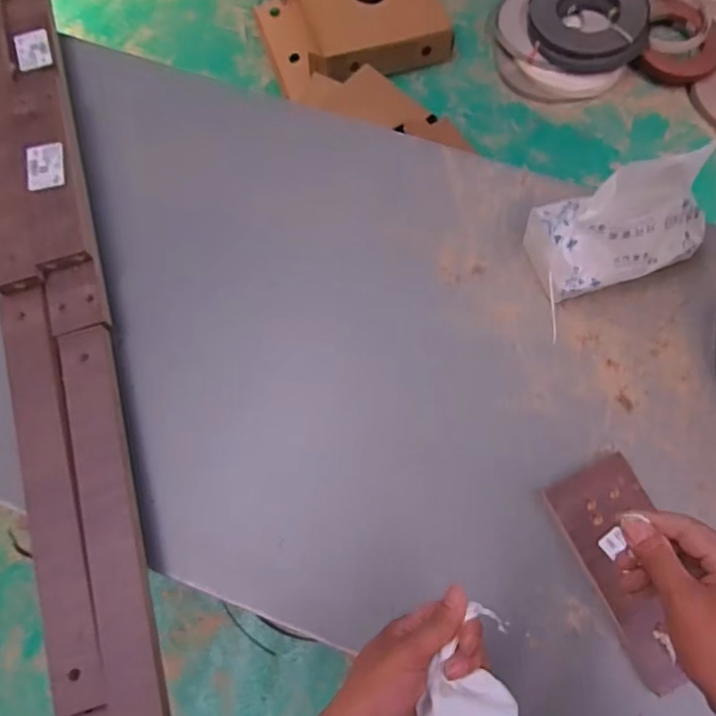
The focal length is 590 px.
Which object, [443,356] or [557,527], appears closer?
[557,527]

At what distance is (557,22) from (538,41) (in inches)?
2.83

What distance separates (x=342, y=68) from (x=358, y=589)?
1.709 m

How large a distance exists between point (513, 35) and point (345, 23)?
513 mm

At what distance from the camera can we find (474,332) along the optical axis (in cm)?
66.7

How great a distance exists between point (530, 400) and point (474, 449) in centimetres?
8.0

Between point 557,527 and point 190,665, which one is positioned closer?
point 557,527

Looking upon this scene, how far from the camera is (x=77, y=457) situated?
621 mm

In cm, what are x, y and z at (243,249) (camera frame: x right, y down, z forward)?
(-13.6, -12.8, 76.2)

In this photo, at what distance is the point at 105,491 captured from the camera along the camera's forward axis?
60.2 cm

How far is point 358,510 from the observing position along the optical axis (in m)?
0.615

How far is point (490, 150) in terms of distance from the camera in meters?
1.844

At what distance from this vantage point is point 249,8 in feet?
6.887

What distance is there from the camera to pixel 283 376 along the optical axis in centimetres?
67.8

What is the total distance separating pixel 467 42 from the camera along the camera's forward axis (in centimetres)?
195.9

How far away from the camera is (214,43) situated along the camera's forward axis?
2114 millimetres

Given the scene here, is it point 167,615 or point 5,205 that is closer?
point 5,205

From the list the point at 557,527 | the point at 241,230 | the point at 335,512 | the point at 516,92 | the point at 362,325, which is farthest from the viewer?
the point at 516,92

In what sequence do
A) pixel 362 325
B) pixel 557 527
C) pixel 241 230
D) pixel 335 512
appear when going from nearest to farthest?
pixel 557 527 < pixel 335 512 < pixel 362 325 < pixel 241 230

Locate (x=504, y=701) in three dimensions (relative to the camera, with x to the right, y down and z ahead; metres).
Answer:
(0.110, 0.257, 0.405)

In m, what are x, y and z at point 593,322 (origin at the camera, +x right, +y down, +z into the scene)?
(0.266, -0.037, 0.651)

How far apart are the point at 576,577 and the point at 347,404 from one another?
11.84 inches
